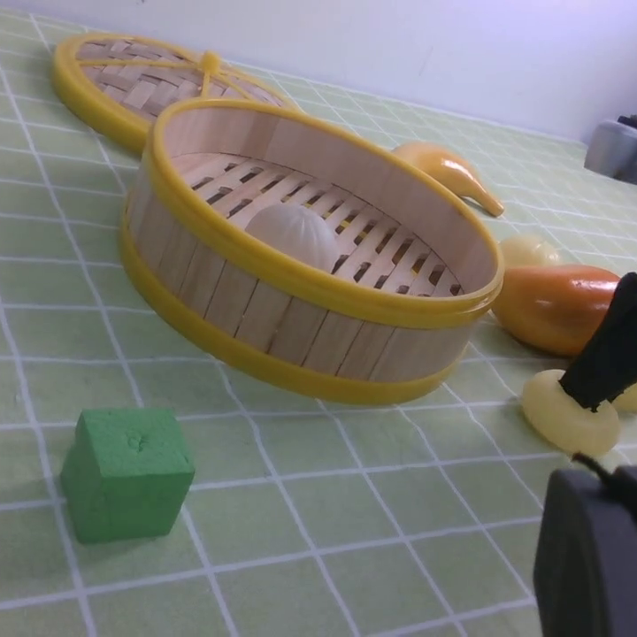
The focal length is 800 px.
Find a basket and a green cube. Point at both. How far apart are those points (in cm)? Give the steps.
Basket: pixel (349, 334), depth: about 38.3 cm
Green cube: pixel (128, 465), depth: about 27.3 cm
Offset in the image plane: about 9.4 cm
Depth offset = 38.3 - 27.3 = 11.0 cm
Straight-line distance = sqrt(offset in the image plane^2 + depth offset^2) = sqrt(9.4^2 + 11.0^2) = 14.5 cm
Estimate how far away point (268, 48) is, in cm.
82.2
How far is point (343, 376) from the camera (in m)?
0.399
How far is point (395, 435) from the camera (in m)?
0.402
